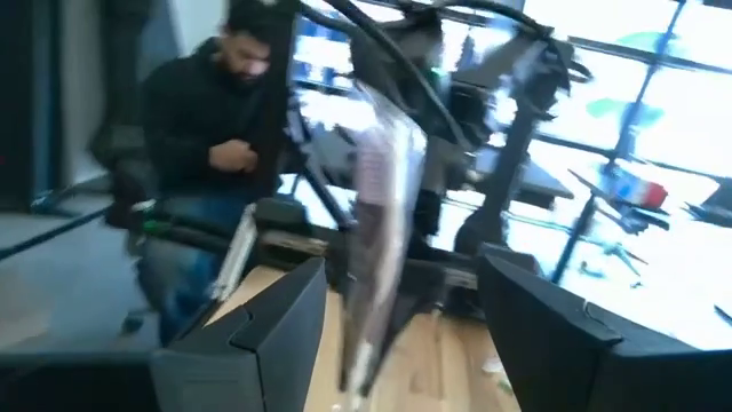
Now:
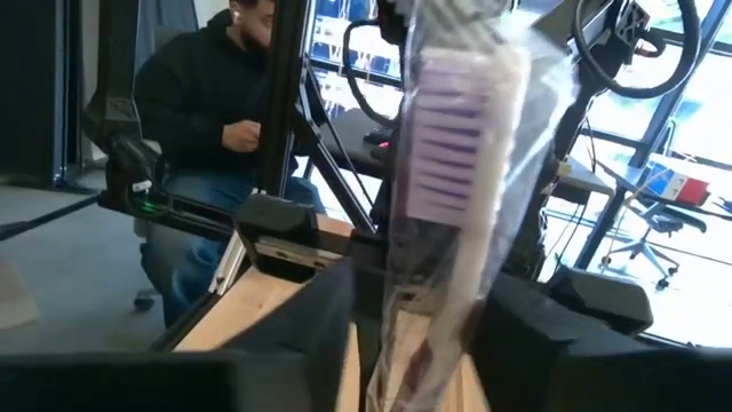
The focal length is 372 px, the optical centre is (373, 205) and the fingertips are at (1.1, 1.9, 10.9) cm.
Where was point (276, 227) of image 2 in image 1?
[281, 219]
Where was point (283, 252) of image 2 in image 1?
[285, 241]
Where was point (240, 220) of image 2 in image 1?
[253, 215]
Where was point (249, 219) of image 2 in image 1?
[260, 214]
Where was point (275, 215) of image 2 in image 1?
[280, 210]
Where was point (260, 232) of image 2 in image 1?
[267, 226]
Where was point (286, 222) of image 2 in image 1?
[289, 215]
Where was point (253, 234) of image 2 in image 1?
[262, 227]
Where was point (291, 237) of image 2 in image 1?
[291, 229]
